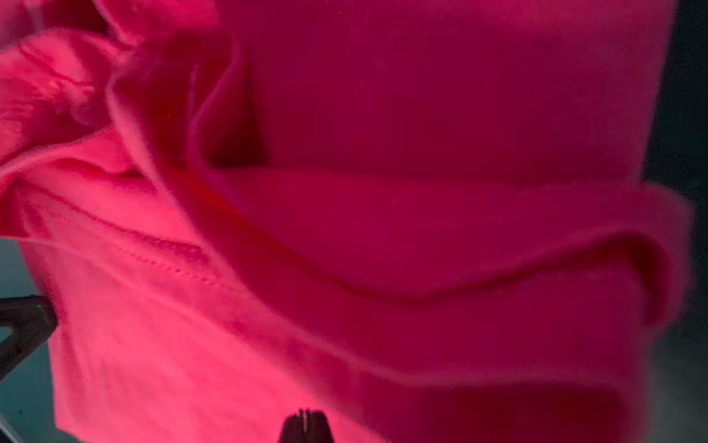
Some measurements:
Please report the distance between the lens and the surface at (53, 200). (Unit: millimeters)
113 millimeters

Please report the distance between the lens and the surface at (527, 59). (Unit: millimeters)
75 millimeters

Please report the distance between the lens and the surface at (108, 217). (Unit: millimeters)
108 millimeters

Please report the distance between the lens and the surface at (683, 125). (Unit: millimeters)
74 millimeters

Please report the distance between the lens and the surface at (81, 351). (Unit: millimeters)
144 millimeters

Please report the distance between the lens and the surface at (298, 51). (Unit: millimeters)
87 millimeters

